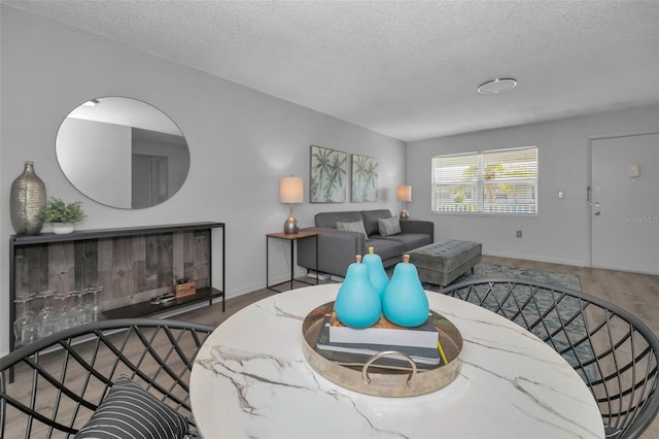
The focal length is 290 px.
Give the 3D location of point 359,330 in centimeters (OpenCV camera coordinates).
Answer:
(8, 28, 73)

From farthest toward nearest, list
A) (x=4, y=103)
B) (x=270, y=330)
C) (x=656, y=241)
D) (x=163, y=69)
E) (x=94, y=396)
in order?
1. (x=656, y=241)
2. (x=163, y=69)
3. (x=4, y=103)
4. (x=94, y=396)
5. (x=270, y=330)

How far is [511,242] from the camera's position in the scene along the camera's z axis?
5.06m

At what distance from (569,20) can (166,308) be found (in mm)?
3705

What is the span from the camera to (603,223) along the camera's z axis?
4.28m

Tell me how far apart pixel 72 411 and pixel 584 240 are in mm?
5980

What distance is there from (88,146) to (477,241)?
221 inches

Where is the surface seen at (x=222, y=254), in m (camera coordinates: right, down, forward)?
(-1.02, 0.33, 2.81)

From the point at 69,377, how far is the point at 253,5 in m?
2.53

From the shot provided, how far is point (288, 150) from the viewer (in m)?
3.70

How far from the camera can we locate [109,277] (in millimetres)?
2309

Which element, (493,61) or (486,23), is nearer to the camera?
(486,23)

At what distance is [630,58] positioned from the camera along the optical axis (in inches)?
103

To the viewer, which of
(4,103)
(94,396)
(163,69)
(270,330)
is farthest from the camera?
(163,69)

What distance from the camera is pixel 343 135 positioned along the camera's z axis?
15.0ft

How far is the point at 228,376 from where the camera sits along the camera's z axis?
0.66 metres

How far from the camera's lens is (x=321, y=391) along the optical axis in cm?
61

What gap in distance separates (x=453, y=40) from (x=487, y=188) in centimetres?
367

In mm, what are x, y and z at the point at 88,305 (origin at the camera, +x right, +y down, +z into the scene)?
(-1796, 640, 2178)

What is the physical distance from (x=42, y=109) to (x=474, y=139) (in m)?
5.77

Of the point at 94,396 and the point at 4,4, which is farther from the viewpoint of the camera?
the point at 4,4

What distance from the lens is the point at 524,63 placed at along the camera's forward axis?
2.71 m

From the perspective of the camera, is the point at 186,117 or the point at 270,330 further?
the point at 186,117
